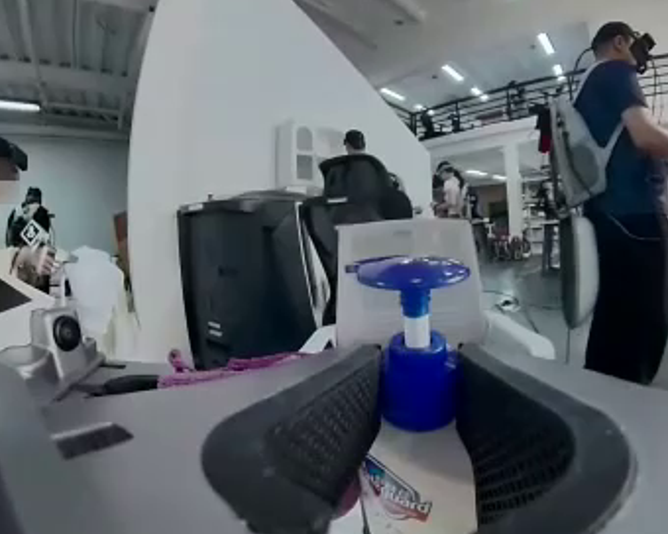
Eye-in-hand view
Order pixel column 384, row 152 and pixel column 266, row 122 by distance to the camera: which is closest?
The closer one is pixel column 266, row 122.
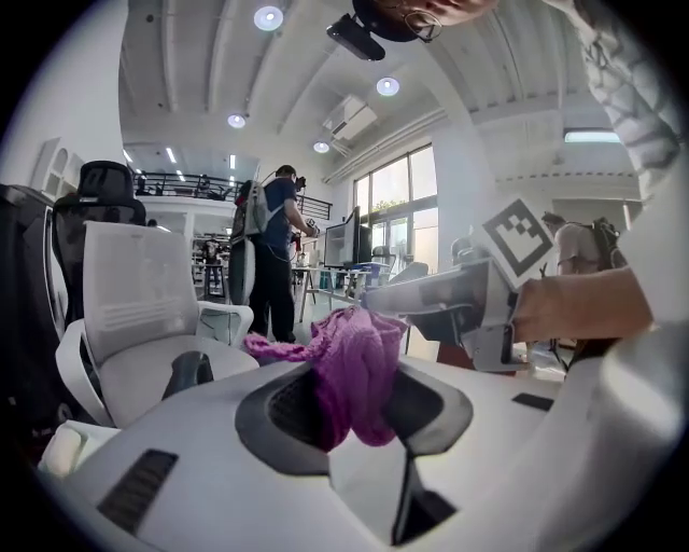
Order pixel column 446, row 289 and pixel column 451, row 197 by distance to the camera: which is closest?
The closer one is pixel column 446, row 289.
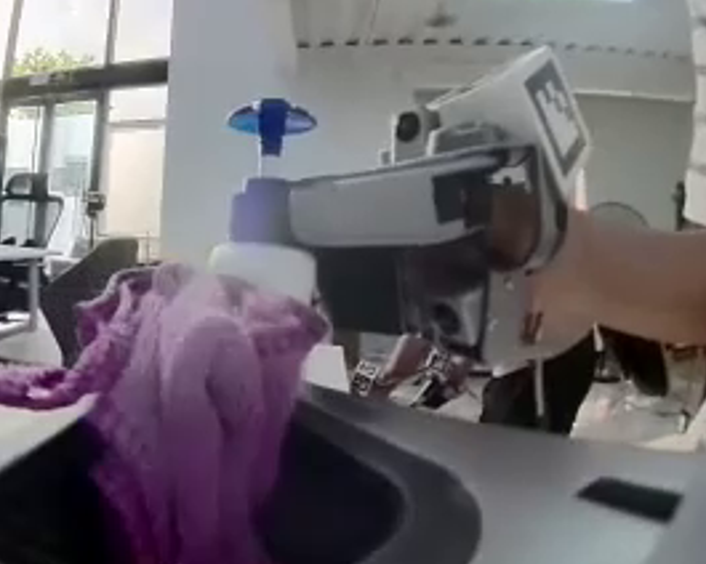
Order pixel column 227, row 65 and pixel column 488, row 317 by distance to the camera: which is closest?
The closer one is pixel column 488, row 317.
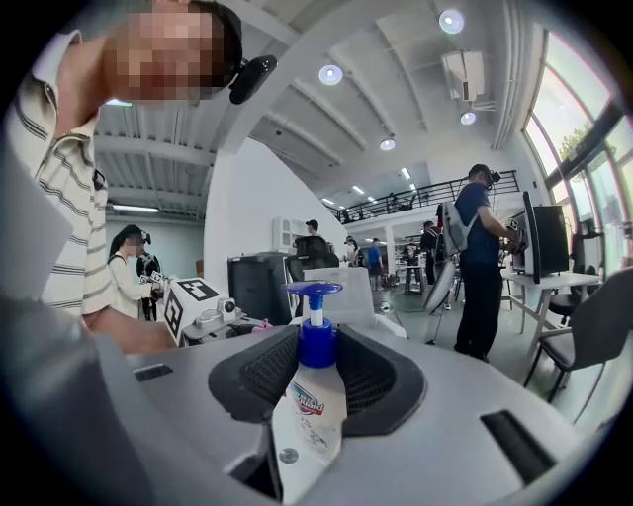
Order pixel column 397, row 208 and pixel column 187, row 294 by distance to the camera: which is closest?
The closer one is pixel column 187, row 294.
